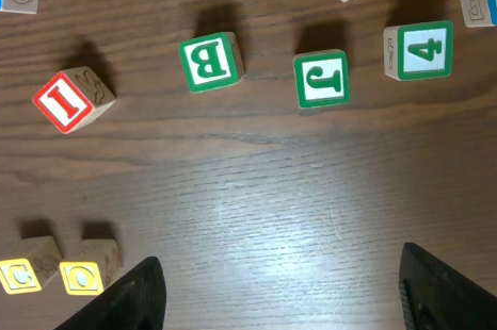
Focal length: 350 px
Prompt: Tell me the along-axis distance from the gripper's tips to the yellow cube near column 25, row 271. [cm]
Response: 12.4 cm

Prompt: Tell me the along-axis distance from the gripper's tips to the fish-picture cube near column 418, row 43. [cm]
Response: 12.8 cm

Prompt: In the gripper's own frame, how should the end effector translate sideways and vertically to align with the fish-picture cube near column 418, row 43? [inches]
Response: 3.2 in right, then 1.9 in up

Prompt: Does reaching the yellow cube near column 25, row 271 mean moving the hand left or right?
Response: left

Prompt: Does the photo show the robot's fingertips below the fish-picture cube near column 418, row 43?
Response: yes

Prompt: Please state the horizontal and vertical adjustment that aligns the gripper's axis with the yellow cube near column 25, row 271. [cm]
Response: 18.6 cm left, then 11.8 cm down

